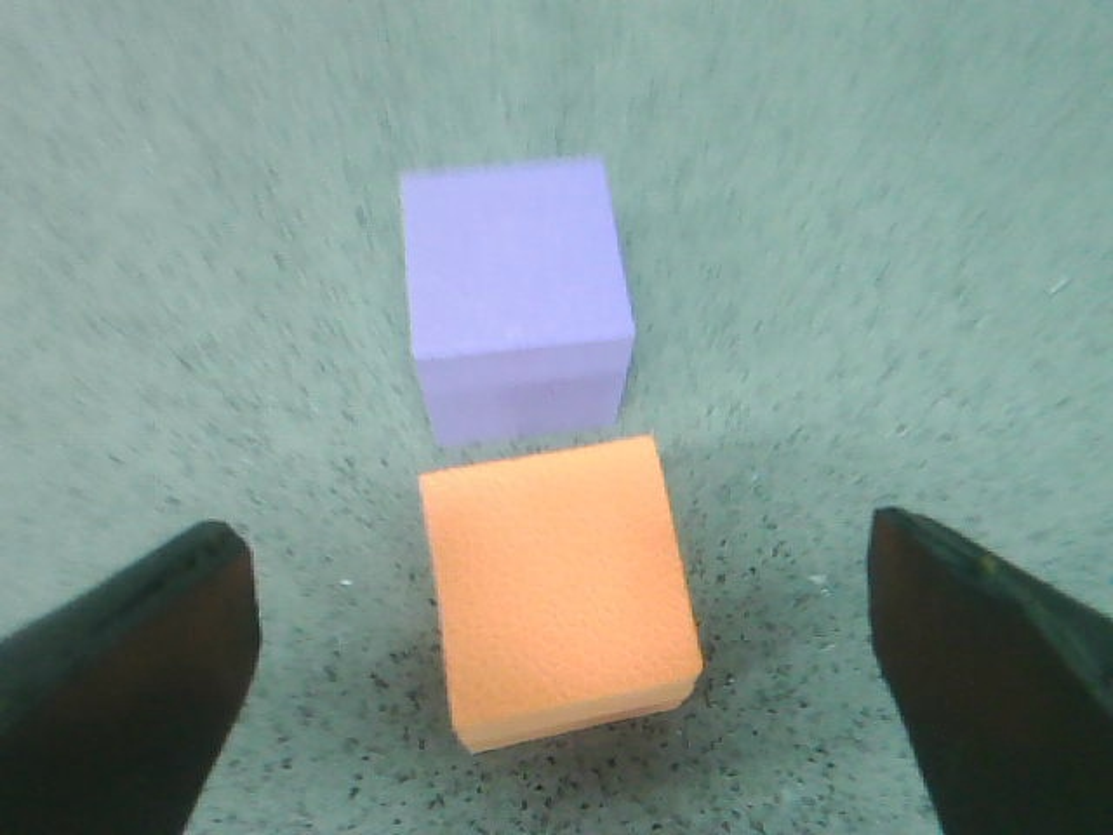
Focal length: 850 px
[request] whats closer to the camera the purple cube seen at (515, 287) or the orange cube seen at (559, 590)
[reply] Of the orange cube seen at (559, 590) and the purple cube seen at (515, 287), the one nearer the lens is the orange cube.
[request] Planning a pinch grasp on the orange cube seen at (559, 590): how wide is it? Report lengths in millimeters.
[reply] The estimated width of the orange cube seen at (559, 590) is 53 millimetres.
